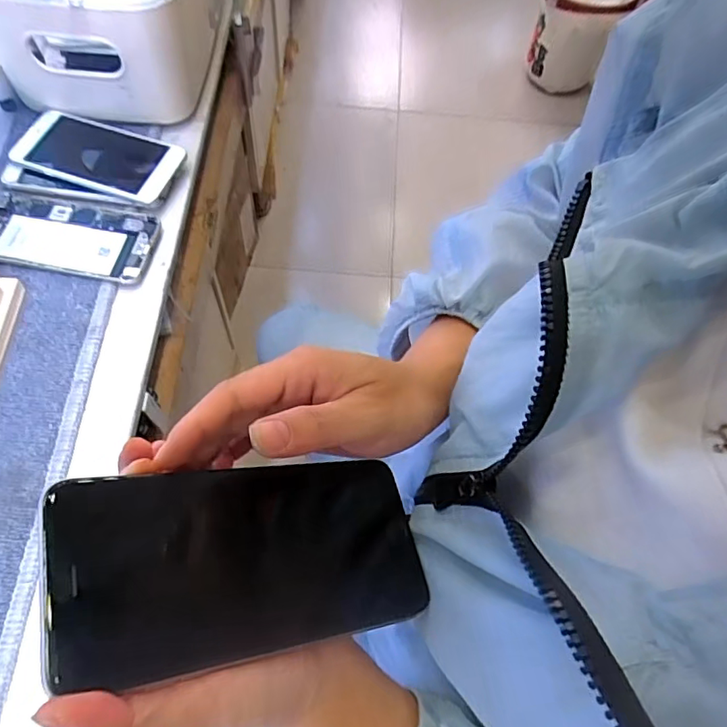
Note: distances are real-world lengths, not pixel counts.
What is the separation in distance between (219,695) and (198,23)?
780mm

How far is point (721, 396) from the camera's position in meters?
0.185

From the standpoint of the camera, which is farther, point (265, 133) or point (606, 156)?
point (265, 133)

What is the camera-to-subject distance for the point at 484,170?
1.663 metres

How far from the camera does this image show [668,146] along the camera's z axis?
0.206m

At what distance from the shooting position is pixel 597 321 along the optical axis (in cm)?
17.6

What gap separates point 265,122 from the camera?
141.7cm

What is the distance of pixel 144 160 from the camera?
0.599 metres

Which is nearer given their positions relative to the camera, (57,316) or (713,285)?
(713,285)

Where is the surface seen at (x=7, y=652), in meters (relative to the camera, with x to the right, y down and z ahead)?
(-0.237, 0.192, 0.316)

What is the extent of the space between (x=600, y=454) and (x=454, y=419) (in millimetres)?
69

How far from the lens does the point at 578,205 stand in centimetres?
23.7

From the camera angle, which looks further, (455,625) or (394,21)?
(394,21)

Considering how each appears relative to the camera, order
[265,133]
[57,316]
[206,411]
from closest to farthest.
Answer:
[206,411]
[57,316]
[265,133]

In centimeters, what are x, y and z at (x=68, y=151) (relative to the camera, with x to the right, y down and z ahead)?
(-31.4, -22.1, 56.1)

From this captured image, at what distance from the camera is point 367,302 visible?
51.12 inches

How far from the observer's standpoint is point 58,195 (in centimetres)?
49.4

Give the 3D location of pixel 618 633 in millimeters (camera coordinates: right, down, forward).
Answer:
(64, 69, 131)

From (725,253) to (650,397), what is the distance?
0.174 feet

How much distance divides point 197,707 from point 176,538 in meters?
0.061

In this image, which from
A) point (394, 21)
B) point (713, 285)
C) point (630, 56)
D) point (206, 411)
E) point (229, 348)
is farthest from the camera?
point (394, 21)

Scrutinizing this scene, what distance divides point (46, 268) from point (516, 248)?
1.298 feet

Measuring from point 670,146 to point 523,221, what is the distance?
0.385ft
